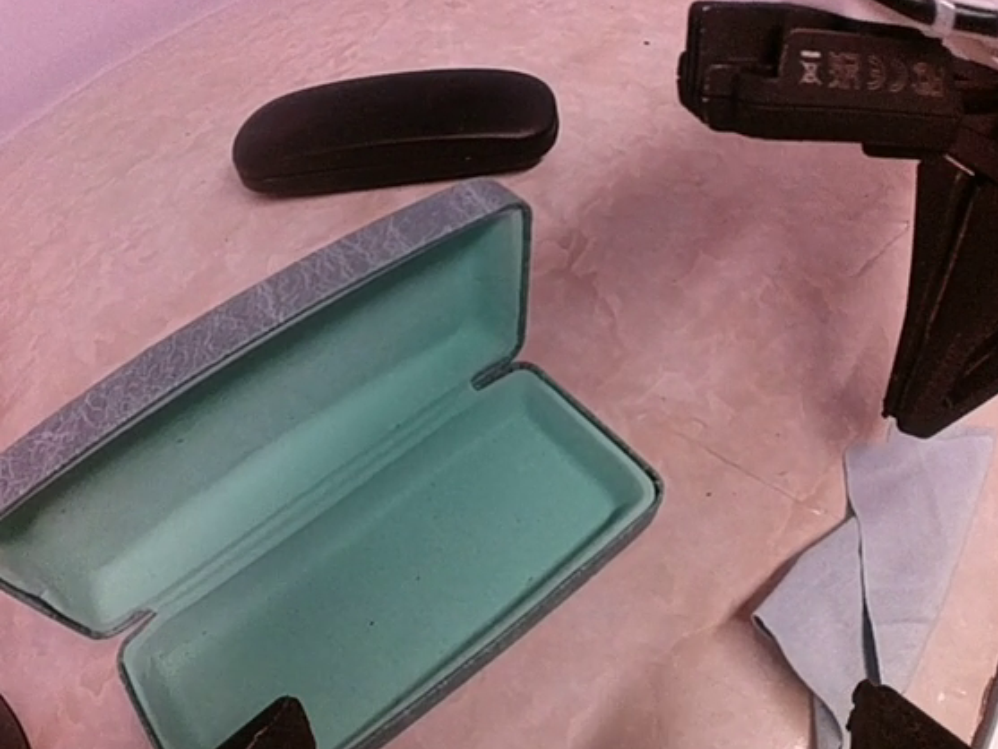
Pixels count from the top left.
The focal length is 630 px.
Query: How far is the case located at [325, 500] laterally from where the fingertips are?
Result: 74 millimetres left, more or less.
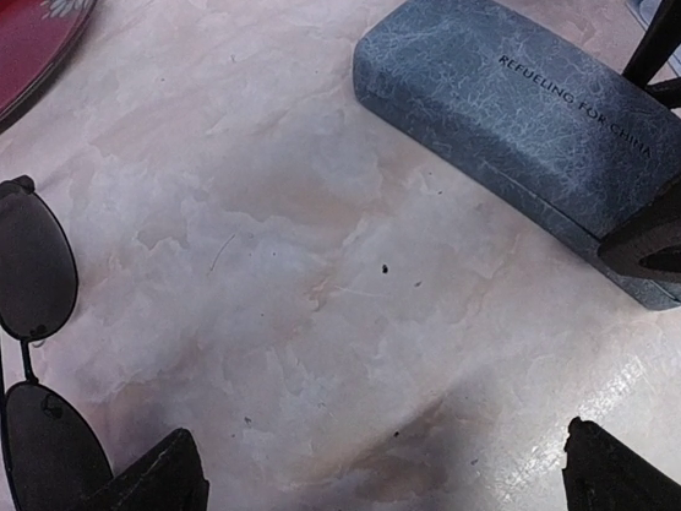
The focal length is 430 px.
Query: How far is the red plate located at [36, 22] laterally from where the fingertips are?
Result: 230 millimetres left, more or less.
